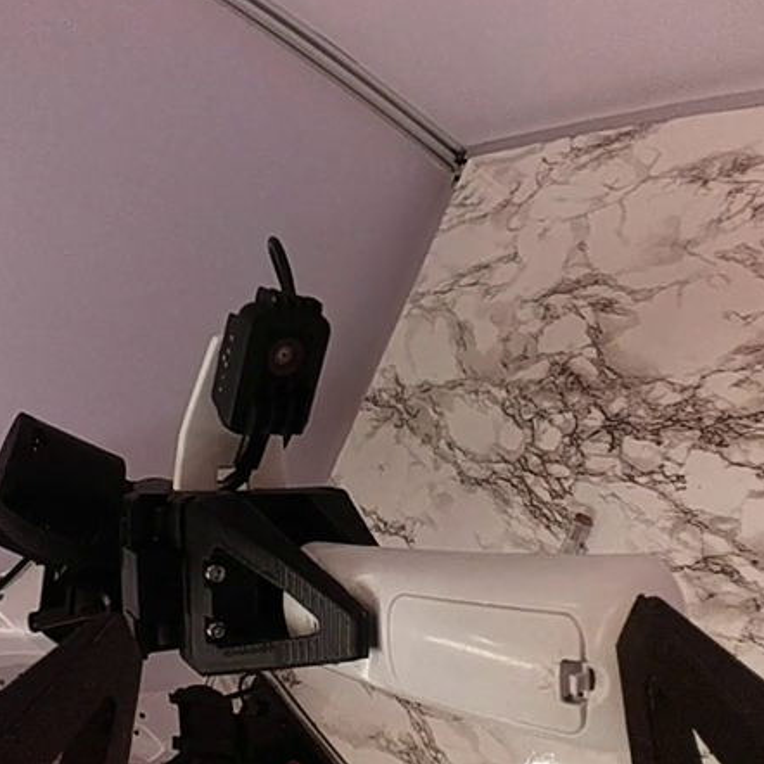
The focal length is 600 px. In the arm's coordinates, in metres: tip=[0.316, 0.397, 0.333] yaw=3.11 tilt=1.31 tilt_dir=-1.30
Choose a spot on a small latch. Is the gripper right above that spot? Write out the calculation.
Small latch: at (573, 681)
Where the gripper would land: (511, 662)
Offset right in the picture ≈ 0.015 m
Offset up in the picture ≈ -0.007 m
Picture right, in the arm's axes = (cos(yaw), sin(yaw)) = (cos(3.11), sin(3.11)) = (-1.000, 0.032)
Picture up, in the arm's axes = (-sin(yaw), cos(yaw)) = (-0.032, -1.000)
Move = offset right · picture right + offset up · picture up = 0.015 · (-1.000, 0.032) + (-0.007) · (-0.032, -1.000) = (-0.015, 0.007) m
New position = tip + move = (0.316, 0.397) + (-0.015, 0.007) = (0.301, 0.404) m
Distance to move = √((-0.015)² + 0.007²) = 0.017 m
Lined up (within 0.02 m)? 0.017 < 0.02, so yes
